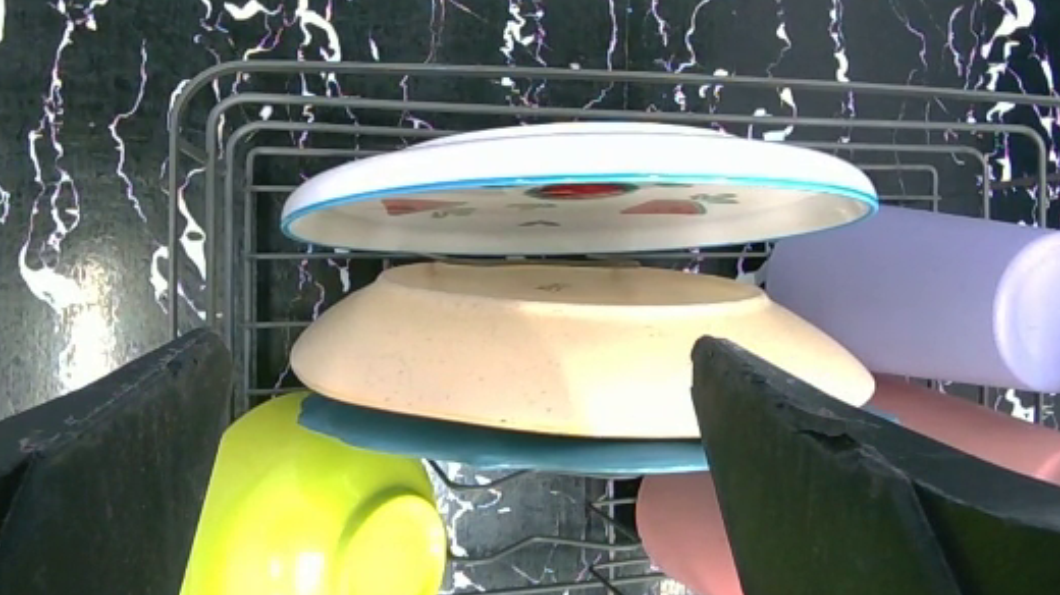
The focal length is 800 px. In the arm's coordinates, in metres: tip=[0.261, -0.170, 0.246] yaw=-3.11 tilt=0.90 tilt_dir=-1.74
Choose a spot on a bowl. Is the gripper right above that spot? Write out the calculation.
Bowl: at (563, 349)
Going straight down, the gripper lands at: (394, 318)
Offset right in the image ≈ 0.040 m
Offset up in the image ≈ -0.005 m
Image right, in the arm's axes = (cos(yaw), sin(yaw)) = (cos(-3.11), sin(-3.11)) = (-1.000, -0.032)
Image up, in the arm's axes = (-sin(yaw), cos(yaw)) = (0.032, -1.000)
Move = offset right * image right + offset up * image up = 0.040 * (-1.000, -0.032) + (-0.005) * (0.032, -1.000) = (-0.040, 0.004) m
Goal = tip + move = (0.261, -0.170) + (-0.040, 0.004) = (0.221, -0.166) m
Length of the move = sqrt((-0.040)^2 + 0.004^2) = 0.040 m
Lined up (within 0.02 m)? 0.040 >= 0.02, so no
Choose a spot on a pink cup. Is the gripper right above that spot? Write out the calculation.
Pink cup: at (681, 526)
Going straight down, the gripper lands at: (394, 318)
Offset right in the image ≈ 0.144 m
Offset up in the image ≈ -0.100 m
Image right, in the arm's axes = (cos(yaw), sin(yaw)) = (cos(-3.11), sin(-3.11)) = (-1.000, -0.032)
Image up, in the arm's axes = (-sin(yaw), cos(yaw)) = (0.032, -1.000)
Move = offset right * image right + offset up * image up = 0.144 * (-1.000, -0.032) + (-0.100) * (0.032, -1.000) = (-0.147, 0.095) m
Goal = tip + move = (0.261, -0.170) + (-0.147, 0.095) = (0.114, -0.075) m
Length of the move = sqrt((-0.147)^2 + 0.095^2) = 0.175 m
Lined up (within 0.02 m)? 0.175 >= 0.02, so no
